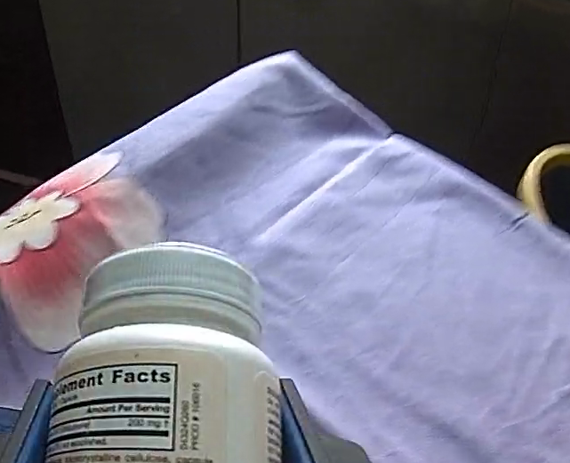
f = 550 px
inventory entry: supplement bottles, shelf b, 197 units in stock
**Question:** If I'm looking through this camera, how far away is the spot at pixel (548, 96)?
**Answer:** 0.758 metres.

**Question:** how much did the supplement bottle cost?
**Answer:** i can't tell the price of the bottle from this photo.

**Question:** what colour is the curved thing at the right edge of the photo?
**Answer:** yellow

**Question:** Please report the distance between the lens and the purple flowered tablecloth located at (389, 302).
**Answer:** 0.307 metres.

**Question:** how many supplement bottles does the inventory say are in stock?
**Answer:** the inventory says there are 197 units in stock.

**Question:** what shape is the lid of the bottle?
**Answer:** the lid is round, like a short cylinder.

